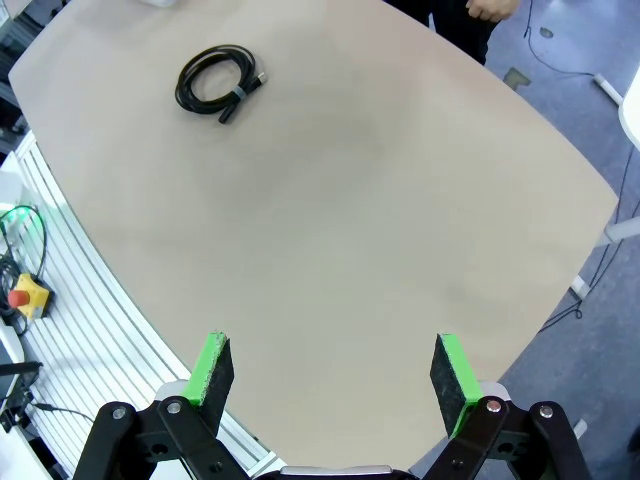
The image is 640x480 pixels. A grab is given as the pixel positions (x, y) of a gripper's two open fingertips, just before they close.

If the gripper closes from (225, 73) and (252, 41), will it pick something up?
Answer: Yes

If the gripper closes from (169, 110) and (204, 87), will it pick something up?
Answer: Yes

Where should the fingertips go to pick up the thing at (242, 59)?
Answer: [[232, 72], [260, 55]]

